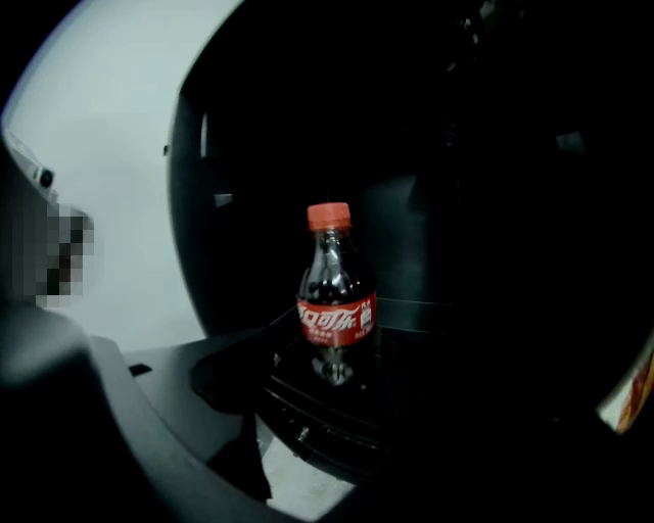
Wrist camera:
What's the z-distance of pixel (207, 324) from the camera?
About 14.7 cm.

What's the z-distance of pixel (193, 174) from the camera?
About 12.5 cm.

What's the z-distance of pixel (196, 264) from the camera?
About 14.0 cm.

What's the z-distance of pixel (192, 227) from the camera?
About 13.4 cm.

